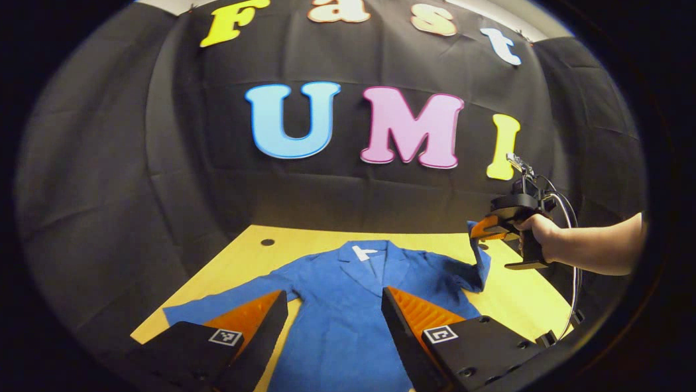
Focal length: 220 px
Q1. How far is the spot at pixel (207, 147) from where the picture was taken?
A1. Its depth is about 66.8 cm.

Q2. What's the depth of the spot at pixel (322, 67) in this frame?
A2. Somewhere near 56.7 cm.

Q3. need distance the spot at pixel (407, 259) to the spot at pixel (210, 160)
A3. Somewhere around 80.6 cm.

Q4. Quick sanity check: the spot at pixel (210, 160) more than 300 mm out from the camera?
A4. yes

